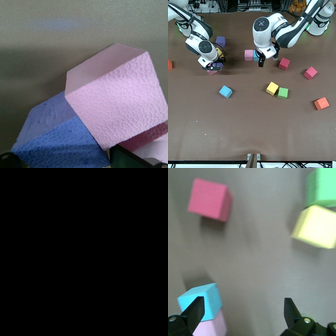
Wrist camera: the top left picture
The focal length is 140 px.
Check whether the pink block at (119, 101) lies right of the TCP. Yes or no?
yes
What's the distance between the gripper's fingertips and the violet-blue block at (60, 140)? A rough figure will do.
6 cm away.
